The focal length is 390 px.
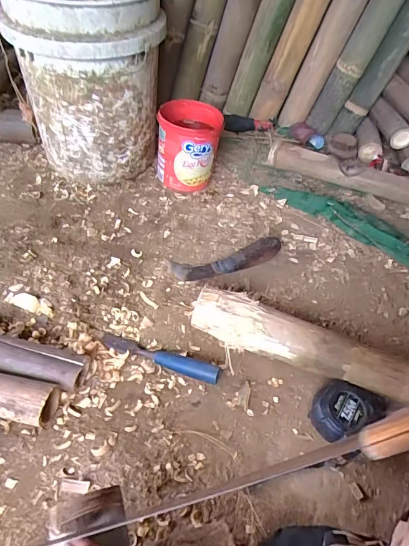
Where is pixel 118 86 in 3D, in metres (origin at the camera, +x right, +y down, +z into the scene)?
(-0.163, -0.352, 0.715)

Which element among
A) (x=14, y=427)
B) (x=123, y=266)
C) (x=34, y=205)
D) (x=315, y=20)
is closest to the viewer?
(x=14, y=427)

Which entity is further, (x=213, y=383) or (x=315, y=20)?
(x=315, y=20)

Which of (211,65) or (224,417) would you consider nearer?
(224,417)

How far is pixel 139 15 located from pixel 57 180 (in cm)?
39.6

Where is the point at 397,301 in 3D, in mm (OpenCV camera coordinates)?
(355, 52, 717)

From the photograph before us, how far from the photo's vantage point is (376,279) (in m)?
0.756

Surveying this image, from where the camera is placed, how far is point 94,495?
0.358 m

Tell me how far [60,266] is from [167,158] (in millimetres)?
322

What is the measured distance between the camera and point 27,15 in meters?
0.614

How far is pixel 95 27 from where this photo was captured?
0.620 meters

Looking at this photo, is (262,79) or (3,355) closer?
(3,355)

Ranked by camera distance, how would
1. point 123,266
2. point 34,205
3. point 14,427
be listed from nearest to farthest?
point 14,427 < point 123,266 < point 34,205

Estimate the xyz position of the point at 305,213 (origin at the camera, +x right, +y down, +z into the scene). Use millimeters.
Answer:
(225, -134, 860)

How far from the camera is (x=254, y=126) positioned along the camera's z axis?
107.4 centimetres

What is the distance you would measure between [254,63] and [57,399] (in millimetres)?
884

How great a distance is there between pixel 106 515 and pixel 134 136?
69.6 cm

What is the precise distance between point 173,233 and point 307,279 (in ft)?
0.932

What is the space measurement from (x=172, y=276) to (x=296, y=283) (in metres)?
0.233

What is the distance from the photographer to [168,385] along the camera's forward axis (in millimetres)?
569

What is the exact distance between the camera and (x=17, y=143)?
0.953 m

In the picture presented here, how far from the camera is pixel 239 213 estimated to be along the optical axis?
2.795ft

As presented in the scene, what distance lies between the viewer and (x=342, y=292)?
28.56 inches
